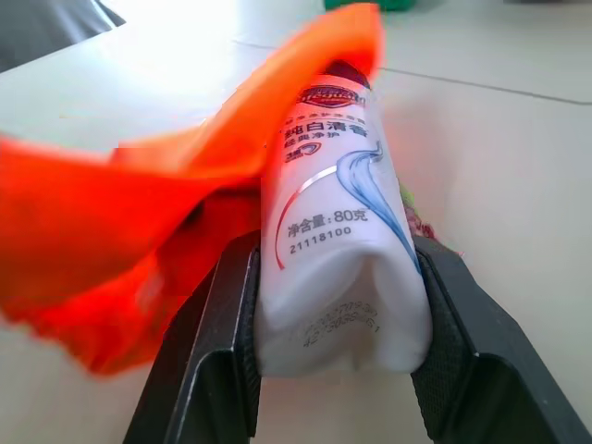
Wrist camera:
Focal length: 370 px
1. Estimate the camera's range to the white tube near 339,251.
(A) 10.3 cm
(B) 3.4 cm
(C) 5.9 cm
C
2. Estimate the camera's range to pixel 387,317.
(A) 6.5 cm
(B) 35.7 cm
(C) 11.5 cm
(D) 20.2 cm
A
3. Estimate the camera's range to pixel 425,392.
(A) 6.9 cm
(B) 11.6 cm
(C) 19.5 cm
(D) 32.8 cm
A
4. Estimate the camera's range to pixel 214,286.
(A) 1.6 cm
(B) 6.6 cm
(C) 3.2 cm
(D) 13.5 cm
B
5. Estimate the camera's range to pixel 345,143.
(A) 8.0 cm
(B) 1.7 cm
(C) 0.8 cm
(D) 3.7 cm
A
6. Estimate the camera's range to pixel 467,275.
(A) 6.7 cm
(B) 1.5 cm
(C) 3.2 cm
A
